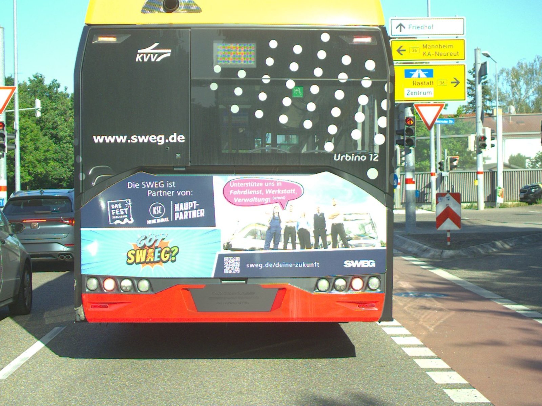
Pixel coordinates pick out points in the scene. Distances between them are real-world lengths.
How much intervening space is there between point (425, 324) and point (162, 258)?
4.22m

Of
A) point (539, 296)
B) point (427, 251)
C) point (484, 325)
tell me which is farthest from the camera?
point (427, 251)

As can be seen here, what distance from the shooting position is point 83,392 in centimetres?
840

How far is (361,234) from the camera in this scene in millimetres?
9151

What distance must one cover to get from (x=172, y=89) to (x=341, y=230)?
1.71m

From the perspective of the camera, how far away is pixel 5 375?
30.5ft

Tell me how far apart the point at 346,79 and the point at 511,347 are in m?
3.32

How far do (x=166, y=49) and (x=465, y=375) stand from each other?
3490 millimetres

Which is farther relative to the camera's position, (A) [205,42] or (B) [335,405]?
(A) [205,42]

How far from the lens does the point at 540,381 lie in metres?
8.96

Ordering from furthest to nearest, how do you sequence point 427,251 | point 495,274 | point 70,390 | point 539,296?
point 427,251, point 495,274, point 539,296, point 70,390

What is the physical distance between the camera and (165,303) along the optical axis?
9.07 meters

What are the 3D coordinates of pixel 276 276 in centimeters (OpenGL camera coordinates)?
(5, -57, -905)

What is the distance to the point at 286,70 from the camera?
29.6ft

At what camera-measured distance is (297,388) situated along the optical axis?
8530 millimetres

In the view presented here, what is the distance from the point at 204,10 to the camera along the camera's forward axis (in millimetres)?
8990

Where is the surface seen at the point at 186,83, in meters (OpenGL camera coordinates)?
(-0.66, 0.93, -9.01)

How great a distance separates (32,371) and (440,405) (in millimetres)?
3375

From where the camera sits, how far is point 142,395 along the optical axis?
330 inches

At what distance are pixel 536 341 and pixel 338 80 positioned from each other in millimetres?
3708

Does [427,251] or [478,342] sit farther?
[427,251]

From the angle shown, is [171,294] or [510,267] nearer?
[171,294]

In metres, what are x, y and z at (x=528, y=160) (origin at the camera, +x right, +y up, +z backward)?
(14.52, 2.41, -65.52)
